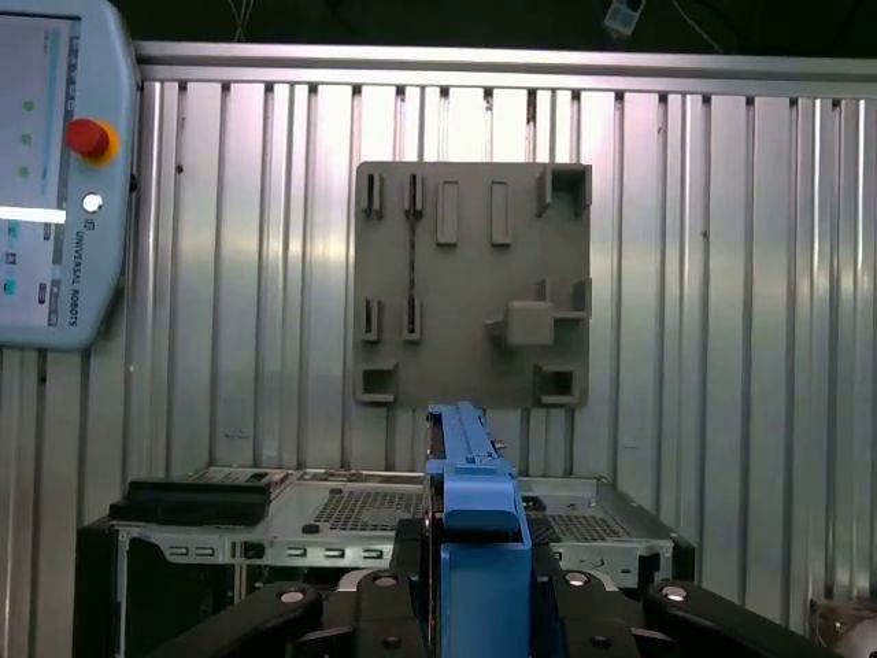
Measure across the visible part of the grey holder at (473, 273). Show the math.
Real span ~ 20.2 cm
Opposite edges: (355, 283), (589, 287)
Apparent span = sqrt((589 - 355)**2 + (287 - 283)**2) = 234 px
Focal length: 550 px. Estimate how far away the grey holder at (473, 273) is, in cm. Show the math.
Depth = focal length * real span / apparent span = 550 * 20.2 / 234 = 47.5 cm
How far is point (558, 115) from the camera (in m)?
0.494
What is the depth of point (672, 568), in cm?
31.7
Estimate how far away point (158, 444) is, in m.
0.489
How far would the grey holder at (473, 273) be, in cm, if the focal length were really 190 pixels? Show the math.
Depth = focal length * real span / apparent span = 190 * 20.2 / 234 = 16.4 cm
